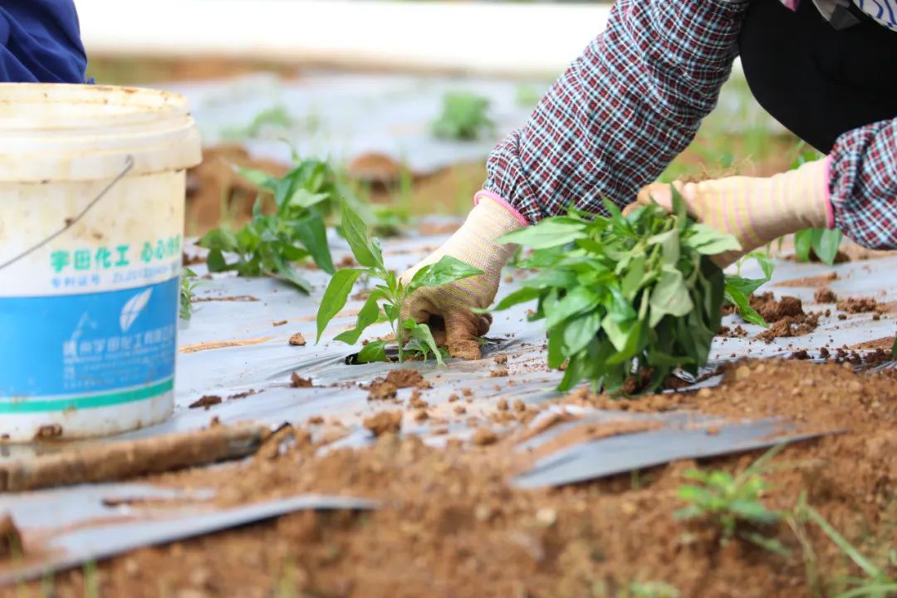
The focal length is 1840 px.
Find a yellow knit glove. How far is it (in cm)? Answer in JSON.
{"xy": [754, 205], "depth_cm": 202.9}
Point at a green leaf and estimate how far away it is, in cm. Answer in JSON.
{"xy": [546, 234], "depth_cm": 199.1}
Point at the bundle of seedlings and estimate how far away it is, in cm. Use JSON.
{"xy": [628, 293], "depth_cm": 191.6}
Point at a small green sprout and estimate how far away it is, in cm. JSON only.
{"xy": [384, 296], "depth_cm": 221.3}
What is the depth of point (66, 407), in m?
1.932
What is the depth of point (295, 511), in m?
1.722
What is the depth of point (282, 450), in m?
1.884
